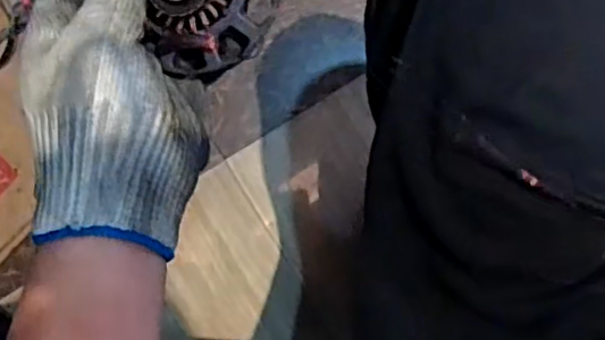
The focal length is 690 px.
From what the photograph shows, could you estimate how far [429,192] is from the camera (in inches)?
18.10

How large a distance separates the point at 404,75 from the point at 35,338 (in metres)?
0.272

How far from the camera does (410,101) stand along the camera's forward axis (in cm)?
44.1

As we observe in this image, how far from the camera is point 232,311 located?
801mm

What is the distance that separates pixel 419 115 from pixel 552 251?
0.107m

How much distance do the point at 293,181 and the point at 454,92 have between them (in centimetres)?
40.7

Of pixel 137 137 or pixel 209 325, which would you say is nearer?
pixel 137 137

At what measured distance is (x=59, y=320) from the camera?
0.845 ft

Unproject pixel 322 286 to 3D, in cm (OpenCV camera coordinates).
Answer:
(1.8, 13.2, 81.5)

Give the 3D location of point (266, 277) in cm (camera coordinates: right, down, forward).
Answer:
(-4.6, 12.3, 81.1)

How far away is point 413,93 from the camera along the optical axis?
438mm

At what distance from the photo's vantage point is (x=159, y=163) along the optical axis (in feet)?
0.877

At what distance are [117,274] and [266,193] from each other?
54.8 cm

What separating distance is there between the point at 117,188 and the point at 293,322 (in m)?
0.576

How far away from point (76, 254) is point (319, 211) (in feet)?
1.876

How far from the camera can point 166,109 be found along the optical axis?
0.267 meters

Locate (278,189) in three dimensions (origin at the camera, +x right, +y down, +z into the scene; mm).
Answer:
(-32, 23, 813)

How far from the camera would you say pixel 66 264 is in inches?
10.12

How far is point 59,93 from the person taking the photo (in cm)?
25.2
